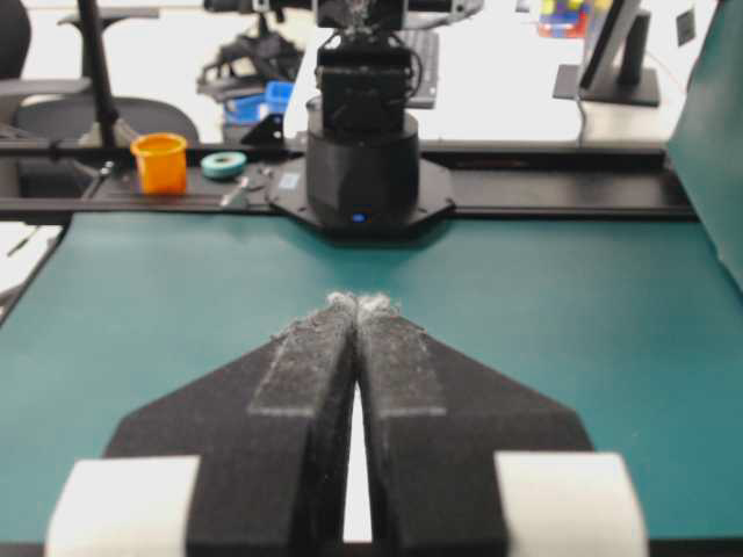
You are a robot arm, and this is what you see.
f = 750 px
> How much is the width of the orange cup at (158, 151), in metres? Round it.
0.05
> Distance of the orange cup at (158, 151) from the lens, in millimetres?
883
